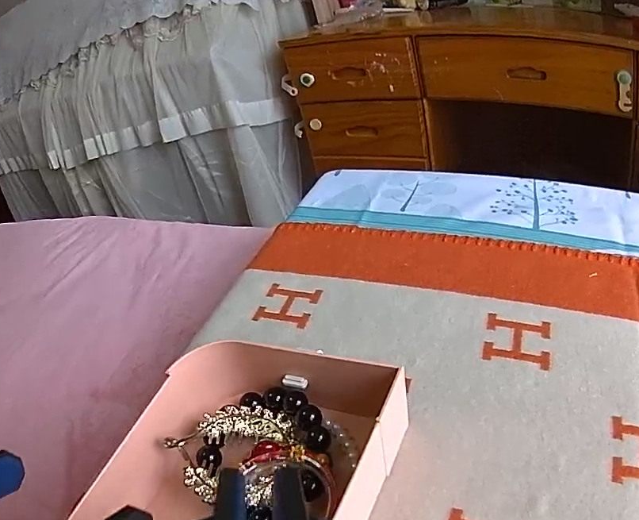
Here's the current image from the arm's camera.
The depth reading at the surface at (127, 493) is 23.0cm.
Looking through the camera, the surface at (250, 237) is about 73.1cm away.
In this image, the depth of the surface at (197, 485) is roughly 22.3cm.
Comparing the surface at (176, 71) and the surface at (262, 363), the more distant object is the surface at (176, 71).
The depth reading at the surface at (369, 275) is 38.5cm.
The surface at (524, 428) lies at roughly 24.4cm from the camera.
